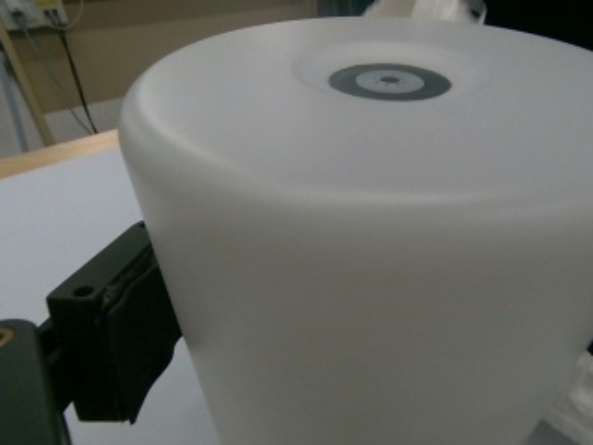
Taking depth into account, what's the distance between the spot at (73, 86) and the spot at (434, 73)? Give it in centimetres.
163.6 centimeters

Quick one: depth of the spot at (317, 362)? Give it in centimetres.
5.6 centimeters

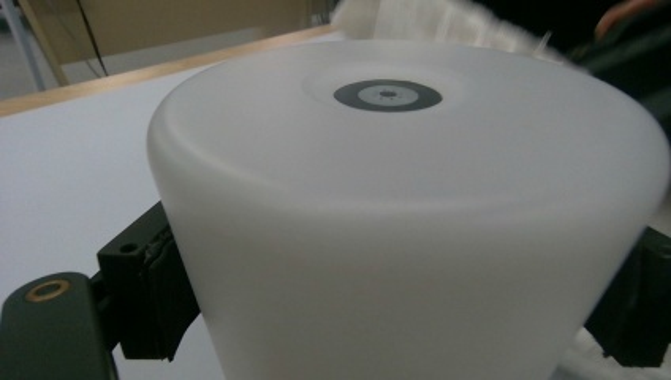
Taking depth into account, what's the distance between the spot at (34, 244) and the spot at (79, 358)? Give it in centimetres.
19.1 centimeters

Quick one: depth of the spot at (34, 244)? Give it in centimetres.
19.2 centimeters

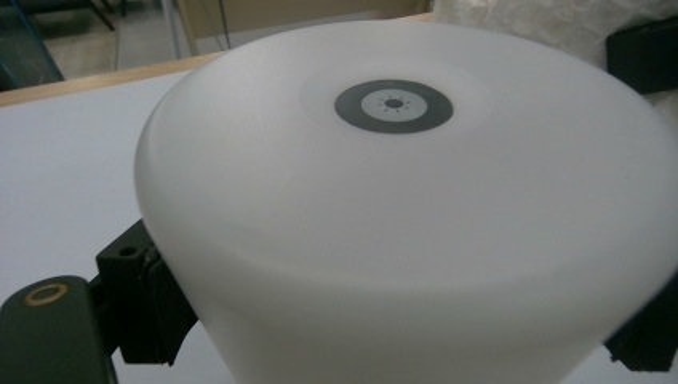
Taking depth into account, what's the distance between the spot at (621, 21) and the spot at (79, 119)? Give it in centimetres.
37.6 centimeters

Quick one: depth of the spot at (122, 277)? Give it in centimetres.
7.2 centimeters

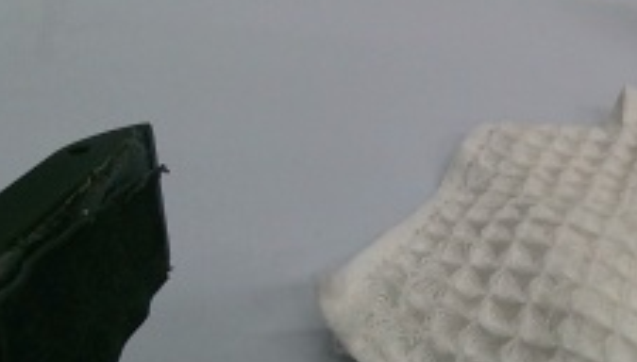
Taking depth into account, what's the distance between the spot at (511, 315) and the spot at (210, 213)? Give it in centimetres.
9.8 centimeters

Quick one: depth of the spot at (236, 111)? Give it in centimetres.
24.6 centimeters

